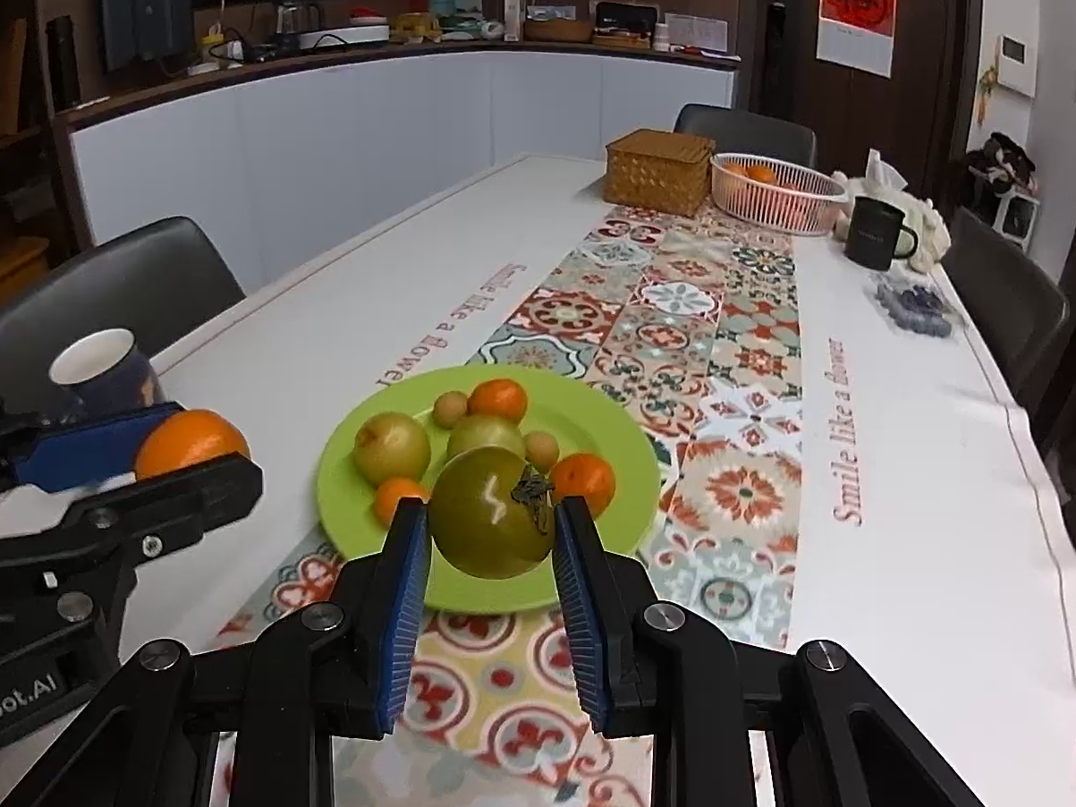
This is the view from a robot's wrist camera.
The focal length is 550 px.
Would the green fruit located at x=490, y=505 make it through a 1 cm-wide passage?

no

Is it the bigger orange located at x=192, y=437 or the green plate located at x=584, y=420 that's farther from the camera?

green plate

